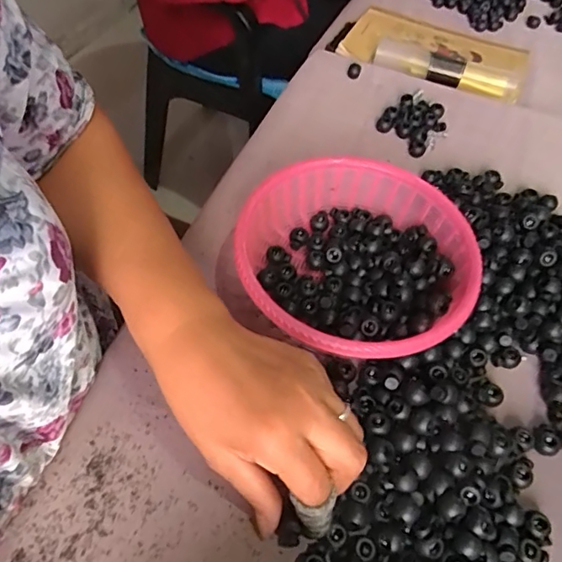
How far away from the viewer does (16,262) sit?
216mm

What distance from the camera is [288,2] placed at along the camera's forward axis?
768 millimetres

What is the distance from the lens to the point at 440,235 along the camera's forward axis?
0.392 m

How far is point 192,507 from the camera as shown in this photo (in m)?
0.295

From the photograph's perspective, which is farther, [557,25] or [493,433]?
[557,25]

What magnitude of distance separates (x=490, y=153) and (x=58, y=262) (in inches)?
16.39

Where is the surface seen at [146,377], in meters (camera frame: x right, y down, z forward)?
(-0.092, 0.066, 0.338)

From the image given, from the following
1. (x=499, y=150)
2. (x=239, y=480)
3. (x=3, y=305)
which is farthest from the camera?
(x=499, y=150)

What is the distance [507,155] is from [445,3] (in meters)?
0.332

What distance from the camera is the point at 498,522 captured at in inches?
11.62

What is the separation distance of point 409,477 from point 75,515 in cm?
19.7

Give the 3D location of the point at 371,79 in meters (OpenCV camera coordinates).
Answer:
(0.098, -0.219, 0.555)

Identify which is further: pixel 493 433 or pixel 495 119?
pixel 495 119

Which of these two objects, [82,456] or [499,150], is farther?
[499,150]

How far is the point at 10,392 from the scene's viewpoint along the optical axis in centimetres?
22.3

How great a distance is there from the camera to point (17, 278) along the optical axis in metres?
0.214

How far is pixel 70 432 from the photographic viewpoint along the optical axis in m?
0.310

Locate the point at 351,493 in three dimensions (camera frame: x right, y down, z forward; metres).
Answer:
(0.041, 0.126, 0.298)

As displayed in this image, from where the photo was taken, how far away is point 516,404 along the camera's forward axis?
13.76 inches

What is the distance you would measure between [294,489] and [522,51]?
624 mm

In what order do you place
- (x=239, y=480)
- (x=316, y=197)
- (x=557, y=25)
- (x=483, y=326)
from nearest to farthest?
(x=239, y=480)
(x=483, y=326)
(x=316, y=197)
(x=557, y=25)

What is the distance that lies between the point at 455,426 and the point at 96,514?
22.6 centimetres

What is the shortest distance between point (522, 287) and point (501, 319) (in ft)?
0.097
